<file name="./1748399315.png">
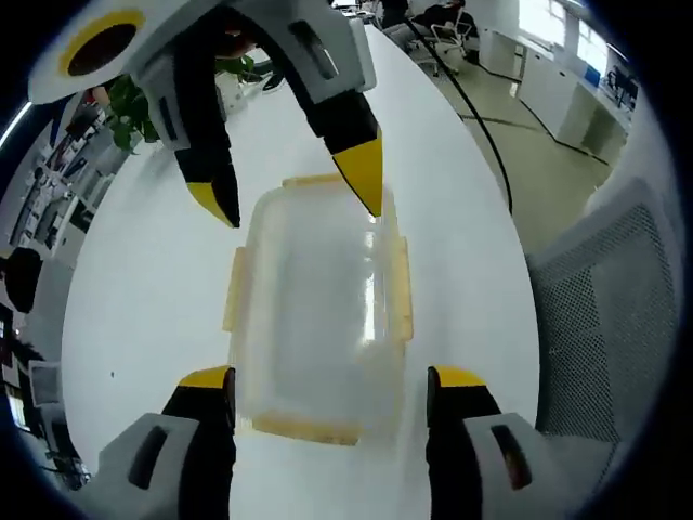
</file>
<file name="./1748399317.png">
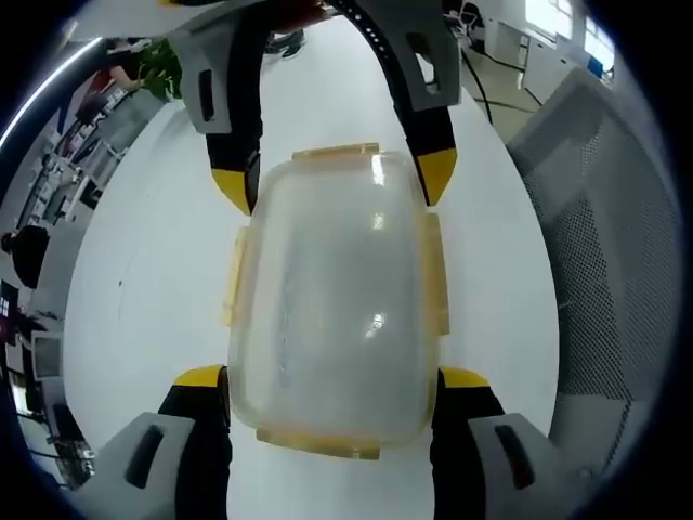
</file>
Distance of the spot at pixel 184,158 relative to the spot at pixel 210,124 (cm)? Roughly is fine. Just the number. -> 39
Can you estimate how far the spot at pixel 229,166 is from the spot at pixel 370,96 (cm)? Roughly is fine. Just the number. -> 28
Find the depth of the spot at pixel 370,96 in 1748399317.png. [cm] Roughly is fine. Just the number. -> 27
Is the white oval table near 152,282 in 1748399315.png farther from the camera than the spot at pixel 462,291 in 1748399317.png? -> Yes.
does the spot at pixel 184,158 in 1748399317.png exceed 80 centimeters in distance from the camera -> No.
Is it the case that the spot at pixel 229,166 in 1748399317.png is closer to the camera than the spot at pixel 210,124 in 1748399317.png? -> No.
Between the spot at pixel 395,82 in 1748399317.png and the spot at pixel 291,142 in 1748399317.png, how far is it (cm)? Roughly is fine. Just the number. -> 23
